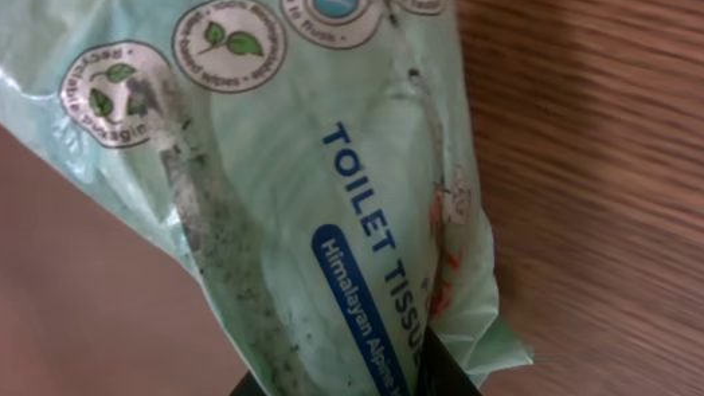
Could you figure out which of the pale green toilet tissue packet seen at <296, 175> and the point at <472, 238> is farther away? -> The point at <472, 238>.
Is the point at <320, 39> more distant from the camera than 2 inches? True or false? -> True.
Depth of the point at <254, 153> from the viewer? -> Approximately 2.5 inches.
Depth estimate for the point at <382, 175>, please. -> Approximately 2.6 inches.
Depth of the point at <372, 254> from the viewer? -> Approximately 2.6 inches.
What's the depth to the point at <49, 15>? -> Approximately 2.9 inches.
